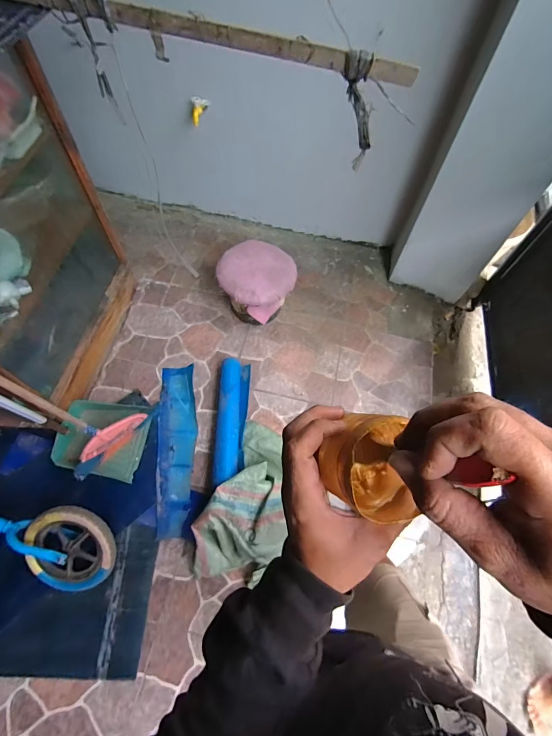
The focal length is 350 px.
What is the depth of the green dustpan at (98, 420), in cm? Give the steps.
Opposite edges: (57, 434), (142, 454)
Physical size ≈ 31.4 cm
Apparent size = √((142 - 57)² + (454 - 434)²) = 87 px
Distance from the camera = focal length · physical size / apparent size = 350 · 31.4 / 87 = 126.3 cm
